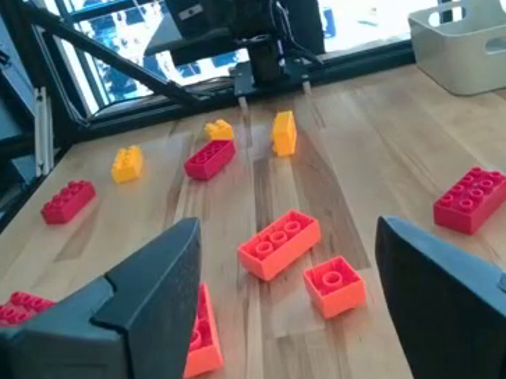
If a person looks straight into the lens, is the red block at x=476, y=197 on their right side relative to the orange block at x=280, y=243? No
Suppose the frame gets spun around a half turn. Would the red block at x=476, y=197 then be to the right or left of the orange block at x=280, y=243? Left
